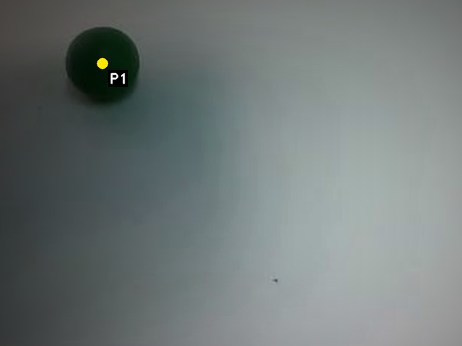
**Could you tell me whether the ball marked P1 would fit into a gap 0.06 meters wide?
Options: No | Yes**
Yes

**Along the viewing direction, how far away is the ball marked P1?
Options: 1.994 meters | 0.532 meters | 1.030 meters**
0.532 meters

